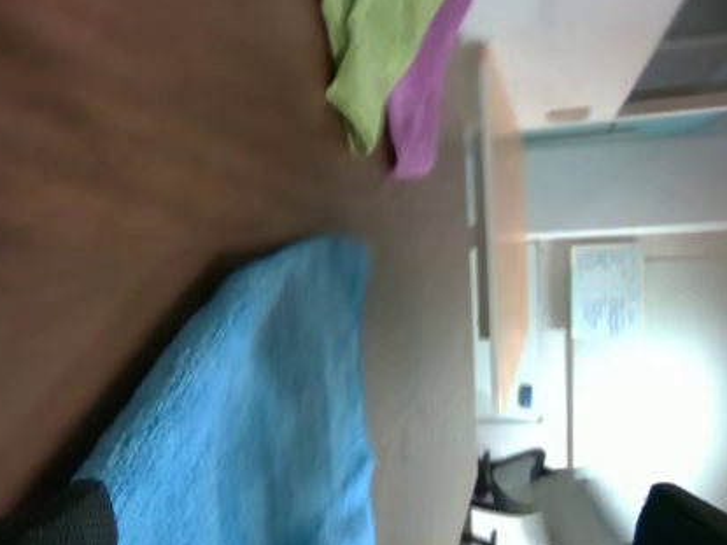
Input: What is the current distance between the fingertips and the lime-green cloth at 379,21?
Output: I estimate 37.0 centimetres.
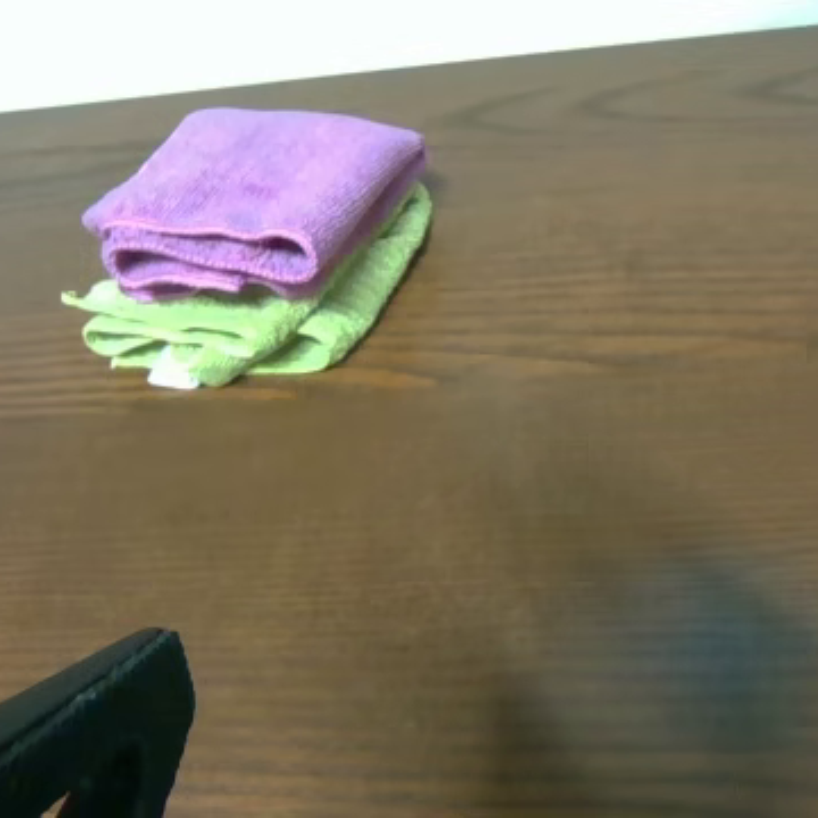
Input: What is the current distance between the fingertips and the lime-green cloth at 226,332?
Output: I estimate 25.6 centimetres.
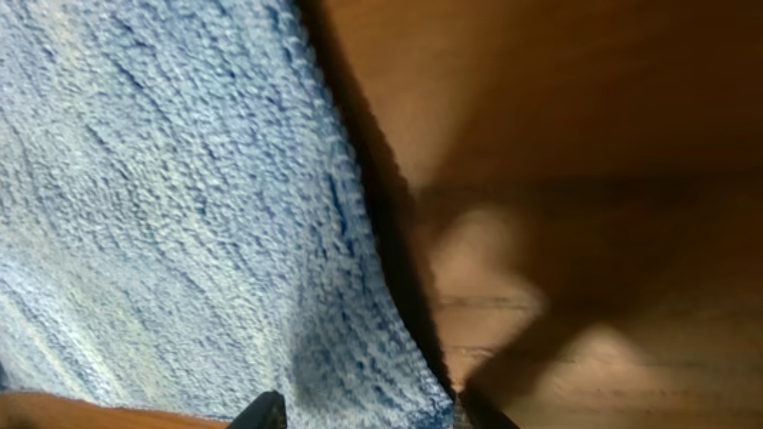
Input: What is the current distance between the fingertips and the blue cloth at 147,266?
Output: I estimate 7.1 centimetres.
